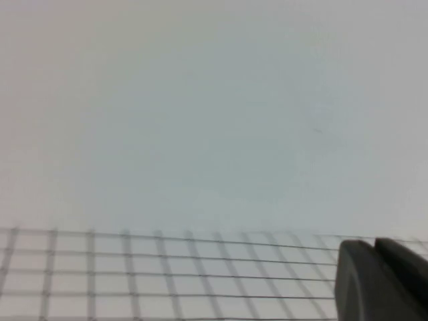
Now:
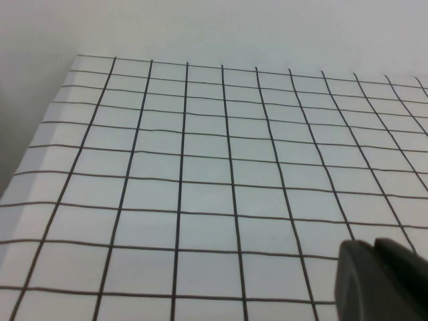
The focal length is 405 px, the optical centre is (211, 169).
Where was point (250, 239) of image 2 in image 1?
out of view
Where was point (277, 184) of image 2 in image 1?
out of view
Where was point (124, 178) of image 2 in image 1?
out of view
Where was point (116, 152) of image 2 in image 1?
out of view
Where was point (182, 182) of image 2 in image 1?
out of view
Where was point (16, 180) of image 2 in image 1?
out of view
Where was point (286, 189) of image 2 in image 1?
out of view
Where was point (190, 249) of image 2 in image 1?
out of view
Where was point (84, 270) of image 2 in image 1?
out of view
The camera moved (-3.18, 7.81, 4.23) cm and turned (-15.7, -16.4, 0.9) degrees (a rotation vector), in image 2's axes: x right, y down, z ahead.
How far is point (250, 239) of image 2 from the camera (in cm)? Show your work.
In image 1: out of view, so can't triangulate
Depth by eye ≈ 38.6 cm
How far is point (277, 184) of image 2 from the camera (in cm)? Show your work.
In image 1: out of view, so can't triangulate
Depth by eye ≈ 46.1 cm
